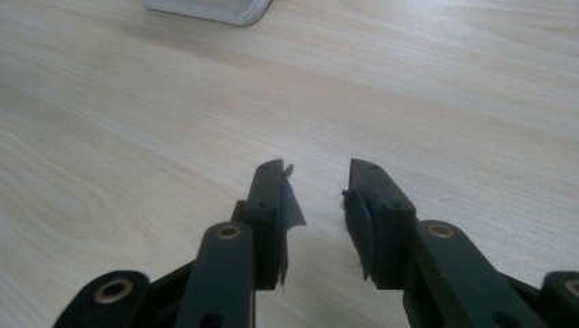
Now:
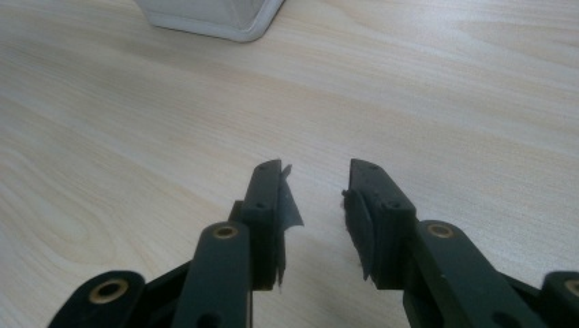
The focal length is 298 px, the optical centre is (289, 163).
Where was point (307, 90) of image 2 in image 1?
[303, 72]
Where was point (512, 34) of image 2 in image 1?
[496, 20]
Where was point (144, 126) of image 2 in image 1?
[141, 107]
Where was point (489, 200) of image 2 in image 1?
[473, 171]
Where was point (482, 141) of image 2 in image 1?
[467, 118]
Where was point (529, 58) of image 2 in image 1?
[511, 41]
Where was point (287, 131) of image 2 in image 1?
[284, 111]
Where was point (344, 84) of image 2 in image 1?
[338, 65]
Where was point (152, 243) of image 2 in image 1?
[153, 218]
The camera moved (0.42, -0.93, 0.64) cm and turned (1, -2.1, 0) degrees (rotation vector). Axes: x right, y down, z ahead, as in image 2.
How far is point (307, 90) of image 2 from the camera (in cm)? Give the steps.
Match in image 1: (303, 72)
Lens distortion: small
Without the rotation = (303, 72) rotated by (-1, 2.1, 0) degrees = (314, 77)
Shift in y = 77 - 90 = -13 px
Pixels from centre = 77 - 163 = -86 px
Depth = (focal length * move down - pixels from centre * move ahead) / shift = (298 * (-0.93) - (-86) * 0.64) / (-13) = (-277.14 - (-55.04)) / (-13) = -222.1 / (-13) = 17.1 cm
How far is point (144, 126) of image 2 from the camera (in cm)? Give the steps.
Match in image 1: (141, 107)
Lens distortion: small
Without the rotation = (141, 107) rotated by (-1, 2.1, 0) degrees = (155, 113)
Shift in y = 113 - 126 = -13 px
Pixels from centre = 113 - 163 = -50 px
Depth = (focal length * move down - pixels from centre * move ahead) / shift = (298 * (-0.93) - (-50) * 0.64) / (-13) = (-277.14 - (-32)) / (-13) = -245.14 / (-13) = 18.9 cm
